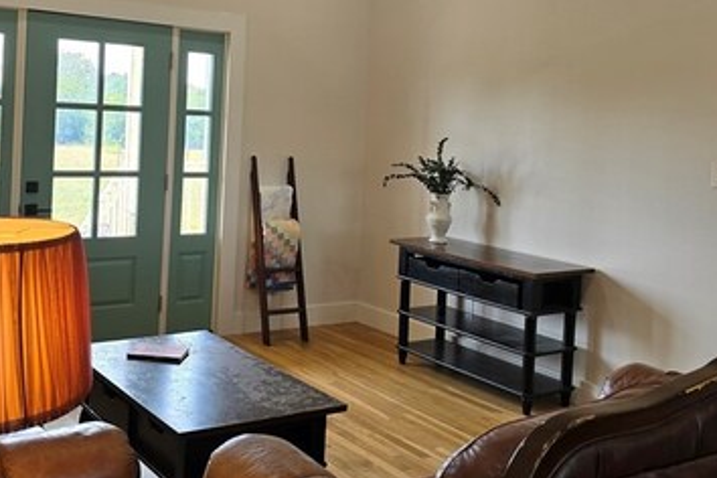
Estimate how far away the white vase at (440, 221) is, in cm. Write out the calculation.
Edges: (438, 194), (438, 244)
Actual size ≈ 30.8 cm
Size in the image = 244 - 194 = 50 px
Focal length ≈ 840 px
Depth = focal length * actual size / size in the image = 840 * 30.8 / 50 = 517.4 cm
